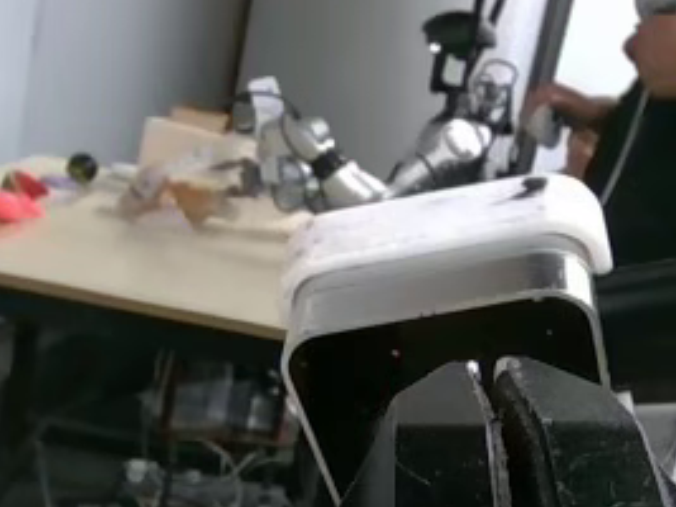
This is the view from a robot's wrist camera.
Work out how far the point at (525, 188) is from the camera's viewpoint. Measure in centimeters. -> 14.6 cm
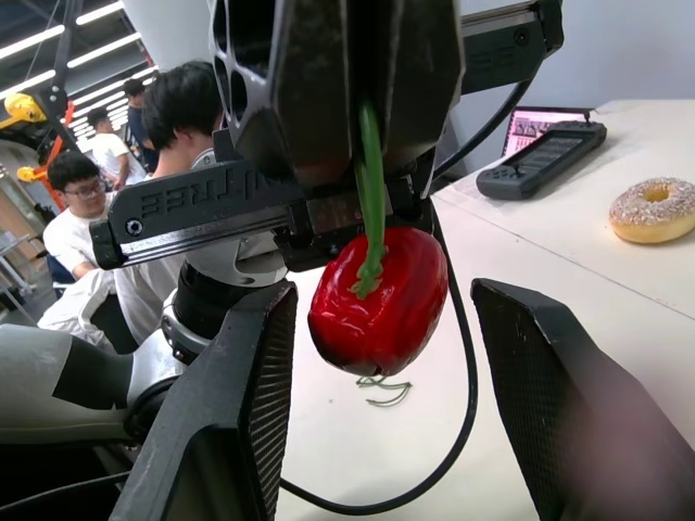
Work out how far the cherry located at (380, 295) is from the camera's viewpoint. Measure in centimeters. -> 8.0 cm
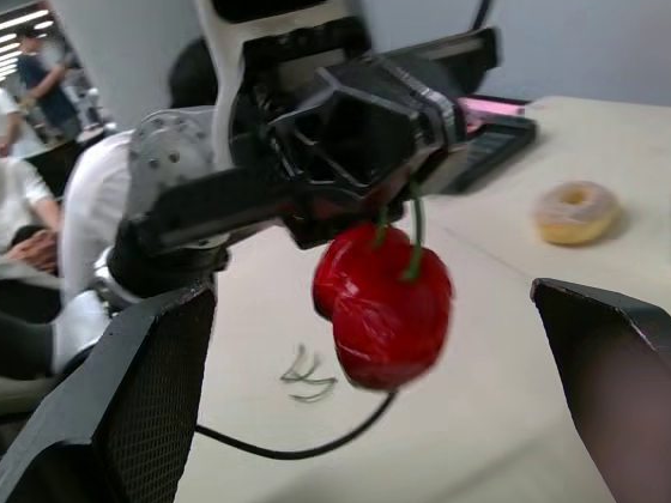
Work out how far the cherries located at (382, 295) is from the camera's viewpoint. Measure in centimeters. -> 9.4 cm
